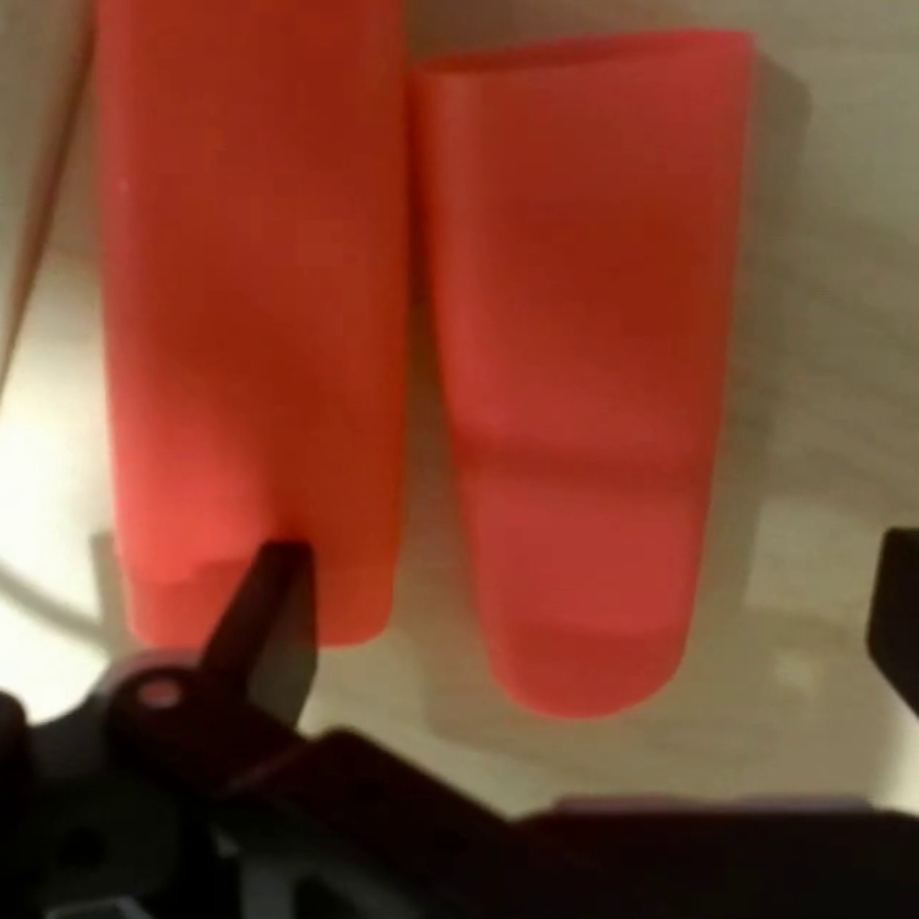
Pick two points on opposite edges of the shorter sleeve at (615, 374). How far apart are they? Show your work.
True span ≈ 3.9 cm
Endpoints: (440, 382), (727, 370)
Span in the image = √((727 - 440)² + (382 - 370)²) = 287 px
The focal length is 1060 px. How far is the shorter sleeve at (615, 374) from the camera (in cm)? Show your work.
Distance from the camera = focal length · true span / span in the image = 1060 · 3.9 / 287 = 14.4 cm
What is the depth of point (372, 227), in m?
0.133
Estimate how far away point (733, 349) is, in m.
0.167
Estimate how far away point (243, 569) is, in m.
0.151
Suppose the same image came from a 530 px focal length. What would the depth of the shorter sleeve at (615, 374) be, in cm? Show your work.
Distance from the camera = focal length · true span / span in the image = 530 · 3.9 / 287 = 7.2 cm
